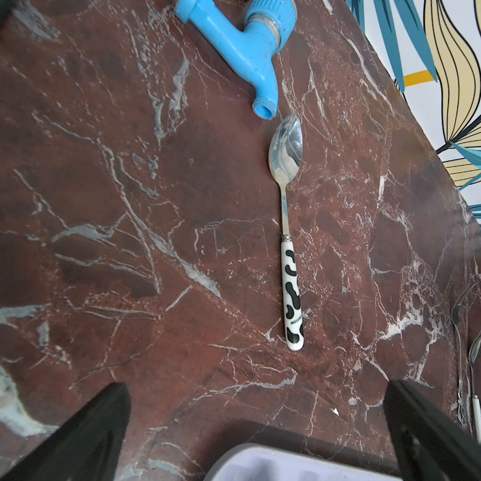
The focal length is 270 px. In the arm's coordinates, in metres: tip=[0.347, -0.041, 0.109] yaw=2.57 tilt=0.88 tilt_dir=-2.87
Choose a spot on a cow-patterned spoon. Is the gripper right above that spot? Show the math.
Cow-patterned spoon: at (288, 233)
Where the gripper would land: (162, 345)
Gap right in the image ≈ 0.099 m
Gap up in the image ≈ 0.075 m
Image right, in the arm's axes = (cos(yaw), sin(yaw)) = (cos(2.57), sin(2.57)) = (-0.841, 0.541)
Image up, in the arm's axes = (-sin(yaw), cos(yaw)) = (-0.541, -0.841)
Move = gap right · image right + gap up · image up = 0.099 · (-0.841, 0.541) + 0.075 · (-0.541, -0.841) = (-0.124, -0.010) m
Target = tip + move = (0.347, -0.041) + (-0.124, -0.010) = (0.223, -0.051) m
Distance to move = √((-0.124)² + (-0.010)²) = 0.124 m
Lined up (within 0.02 m)? 0.124 ≥ 0.02, so no
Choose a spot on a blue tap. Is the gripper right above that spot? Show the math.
Blue tap: at (248, 45)
Where the gripper would land: (162, 345)
Gap right in the image ≈ 0.044 m
Gap up in the image ≈ 0.201 m
Image right, in the arm's axes = (cos(yaw), sin(yaw)) = (cos(2.57), sin(2.57)) = (-0.841, 0.541)
Image up, in the arm's axes = (-sin(yaw), cos(yaw)) = (-0.541, -0.841)
Move = gap right · image right + gap up · image up = 0.044 · (-0.841, 0.541) + 0.201 · (-0.541, -0.841) = (-0.146, -0.145) m
Target = tip + move = (0.347, -0.041) + (-0.146, -0.145) = (0.201, -0.186) m
Distance to move = √((-0.146)² + (-0.145)²) = 0.206 m
Lined up (within 0.02 m)? 0.206 ≥ 0.02, so no
